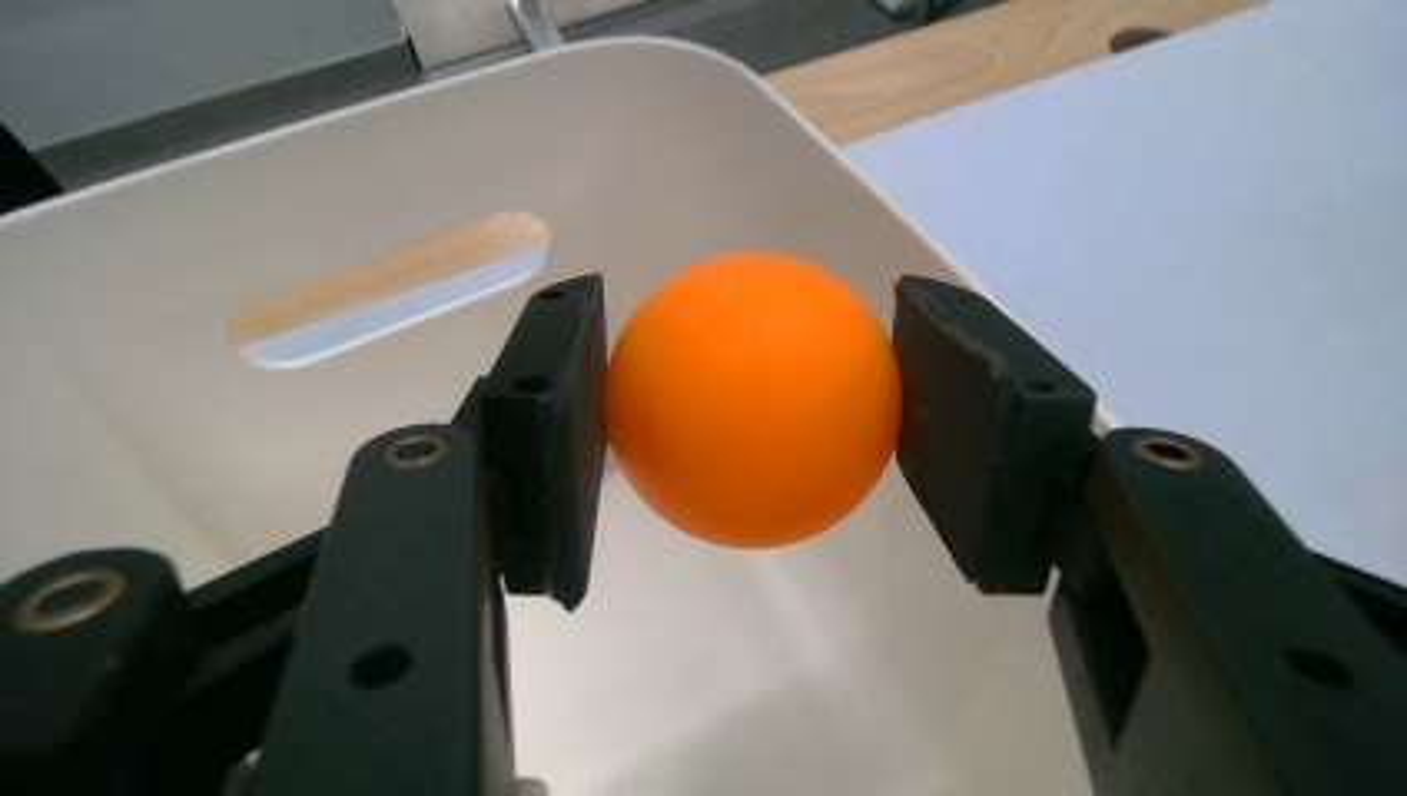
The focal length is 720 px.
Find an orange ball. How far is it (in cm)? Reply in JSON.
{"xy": [754, 399], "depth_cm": 9.9}
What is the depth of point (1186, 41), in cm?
41.0
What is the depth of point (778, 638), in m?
0.232
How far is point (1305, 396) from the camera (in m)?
0.276
